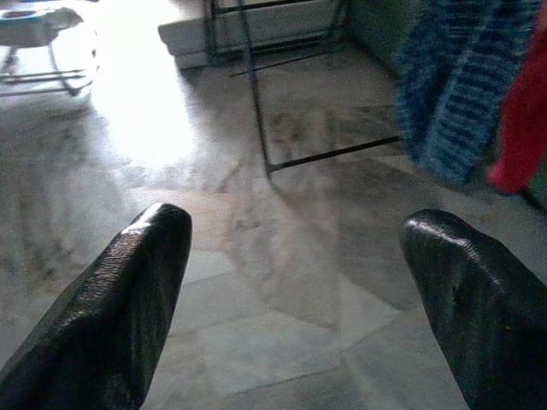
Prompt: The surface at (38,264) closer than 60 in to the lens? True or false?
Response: True.

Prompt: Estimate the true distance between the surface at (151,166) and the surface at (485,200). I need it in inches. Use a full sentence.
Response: As the crow flies, the surface at (151,166) to the surface at (485,200) is 37.8 in.

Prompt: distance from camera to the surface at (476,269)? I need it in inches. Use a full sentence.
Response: The range from the camera to the surface at (476,269) is 2.7 in.

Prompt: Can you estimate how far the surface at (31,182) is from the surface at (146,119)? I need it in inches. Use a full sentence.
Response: The distance separating the surface at (146,119) and the surface at (31,182) is roughly 16.2 in.

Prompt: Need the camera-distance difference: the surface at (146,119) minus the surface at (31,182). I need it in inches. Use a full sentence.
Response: The extra depth of the surface at (146,119) over the surface at (31,182) is 8.4 in.

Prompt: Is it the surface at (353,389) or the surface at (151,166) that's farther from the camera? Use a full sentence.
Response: Between the surface at (353,389) and the surface at (151,166), the one lying at greater depth is the surface at (151,166).

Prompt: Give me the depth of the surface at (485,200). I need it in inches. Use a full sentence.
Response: The surface at (485,200) appears at a camera distance of 37.5 in.

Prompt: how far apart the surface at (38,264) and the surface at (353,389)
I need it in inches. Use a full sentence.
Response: Between the surface at (38,264) and the surface at (353,389), the distance is 30.4 in.

